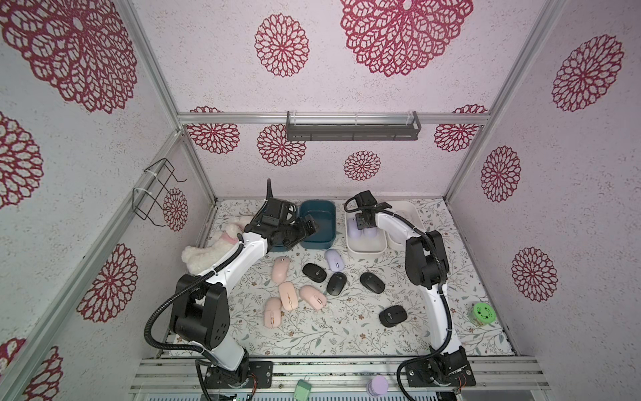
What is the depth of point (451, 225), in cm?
113.6
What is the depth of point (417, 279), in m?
0.637
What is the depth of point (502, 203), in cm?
92.7
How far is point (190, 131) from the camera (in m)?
0.999
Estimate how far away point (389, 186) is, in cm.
124.4
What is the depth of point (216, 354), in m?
0.535
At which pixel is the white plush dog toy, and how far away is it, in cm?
(189, 254), 95.3 cm
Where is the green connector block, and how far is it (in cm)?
(302, 389), 71.1 cm
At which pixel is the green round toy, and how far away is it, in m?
(482, 313), 0.830 m
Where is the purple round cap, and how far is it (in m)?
(377, 385), 0.659 m
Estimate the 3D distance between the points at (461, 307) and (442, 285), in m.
0.339
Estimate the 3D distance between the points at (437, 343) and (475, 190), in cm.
72.3
